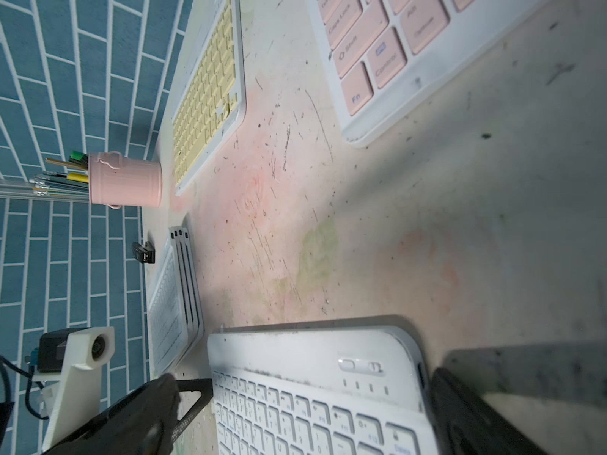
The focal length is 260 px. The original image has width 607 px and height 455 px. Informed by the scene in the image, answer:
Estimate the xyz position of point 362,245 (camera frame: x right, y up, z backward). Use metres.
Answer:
(0.029, -0.009, -0.126)

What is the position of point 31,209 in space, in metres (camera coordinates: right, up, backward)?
(-0.734, 0.044, -0.668)

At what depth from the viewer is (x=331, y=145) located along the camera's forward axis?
14.2 cm

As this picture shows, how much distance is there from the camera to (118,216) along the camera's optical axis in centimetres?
78.4

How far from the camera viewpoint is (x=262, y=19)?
20.3 cm

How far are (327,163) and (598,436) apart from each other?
0.428 ft

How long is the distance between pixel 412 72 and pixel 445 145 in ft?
0.101

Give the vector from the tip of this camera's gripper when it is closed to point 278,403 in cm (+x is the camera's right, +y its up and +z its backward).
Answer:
(-1.6, -6.1, -8.0)

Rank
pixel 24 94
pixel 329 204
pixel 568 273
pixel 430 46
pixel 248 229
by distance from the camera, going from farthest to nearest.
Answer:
1. pixel 24 94
2. pixel 248 229
3. pixel 329 204
4. pixel 430 46
5. pixel 568 273

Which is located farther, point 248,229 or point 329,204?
point 248,229

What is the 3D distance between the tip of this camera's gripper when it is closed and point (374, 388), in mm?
42

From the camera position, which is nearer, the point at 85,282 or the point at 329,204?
the point at 329,204

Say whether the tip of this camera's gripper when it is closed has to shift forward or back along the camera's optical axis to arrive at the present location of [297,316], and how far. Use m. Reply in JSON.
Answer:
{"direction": "forward", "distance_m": 0.070}

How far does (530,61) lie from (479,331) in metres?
0.079

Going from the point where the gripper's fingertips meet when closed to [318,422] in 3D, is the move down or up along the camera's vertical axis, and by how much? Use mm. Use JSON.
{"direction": "down", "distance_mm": 50}

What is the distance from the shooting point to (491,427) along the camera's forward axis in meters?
0.065

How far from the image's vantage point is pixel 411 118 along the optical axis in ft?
0.352

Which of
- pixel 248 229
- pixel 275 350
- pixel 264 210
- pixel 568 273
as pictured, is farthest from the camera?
pixel 248 229

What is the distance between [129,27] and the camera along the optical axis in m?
0.390

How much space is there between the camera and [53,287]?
64.3cm

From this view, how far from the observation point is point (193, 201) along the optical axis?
0.345 m

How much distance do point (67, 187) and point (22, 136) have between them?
0.193 m

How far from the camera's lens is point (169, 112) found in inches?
18.17

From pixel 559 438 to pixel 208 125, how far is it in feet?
1.044

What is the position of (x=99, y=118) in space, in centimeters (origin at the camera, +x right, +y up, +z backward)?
(-42.5, 21.0, -52.5)

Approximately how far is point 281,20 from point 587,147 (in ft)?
0.608

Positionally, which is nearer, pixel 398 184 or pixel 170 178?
pixel 398 184
